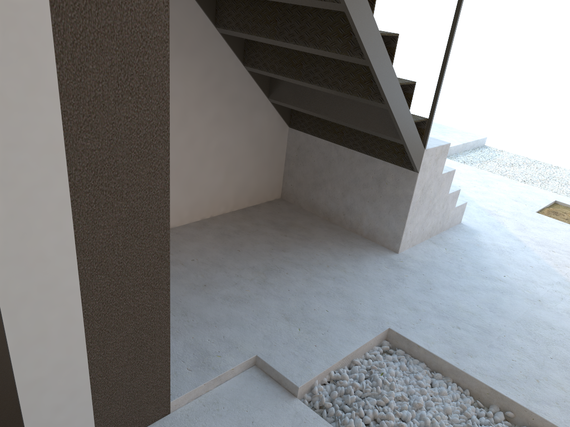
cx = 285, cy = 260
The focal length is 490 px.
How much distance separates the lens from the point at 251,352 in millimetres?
2294

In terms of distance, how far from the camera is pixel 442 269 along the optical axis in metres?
3.23

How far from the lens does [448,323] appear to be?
106 inches

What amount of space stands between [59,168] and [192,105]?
193cm

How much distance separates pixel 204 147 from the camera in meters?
3.24

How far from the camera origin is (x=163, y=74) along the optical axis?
1.36m

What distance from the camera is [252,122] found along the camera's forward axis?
346cm

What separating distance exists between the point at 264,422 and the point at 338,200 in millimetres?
1994

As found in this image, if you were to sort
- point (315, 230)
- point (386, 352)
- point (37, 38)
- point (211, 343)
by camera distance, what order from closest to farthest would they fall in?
point (37, 38) < point (211, 343) < point (386, 352) < point (315, 230)

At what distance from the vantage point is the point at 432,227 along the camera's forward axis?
3.60 m

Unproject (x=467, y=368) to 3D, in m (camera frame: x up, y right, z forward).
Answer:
(-0.52, 0.88, 2.37)

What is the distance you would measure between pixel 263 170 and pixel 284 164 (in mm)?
229

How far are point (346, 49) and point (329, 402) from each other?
165 centimetres

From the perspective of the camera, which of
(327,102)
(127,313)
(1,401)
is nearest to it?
(1,401)

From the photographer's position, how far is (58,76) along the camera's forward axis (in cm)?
116

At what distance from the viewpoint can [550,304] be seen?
2.99 metres

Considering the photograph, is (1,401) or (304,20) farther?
(304,20)

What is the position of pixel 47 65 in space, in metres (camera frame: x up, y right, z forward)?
(0.45, -0.55, 1.14)

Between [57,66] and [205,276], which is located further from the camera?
[205,276]

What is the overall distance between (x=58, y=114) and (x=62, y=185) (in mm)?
183

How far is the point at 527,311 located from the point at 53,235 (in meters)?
2.62

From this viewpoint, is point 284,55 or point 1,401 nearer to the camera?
point 1,401

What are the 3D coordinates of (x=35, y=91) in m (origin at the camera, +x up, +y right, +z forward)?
(0.39, -0.58, 1.14)
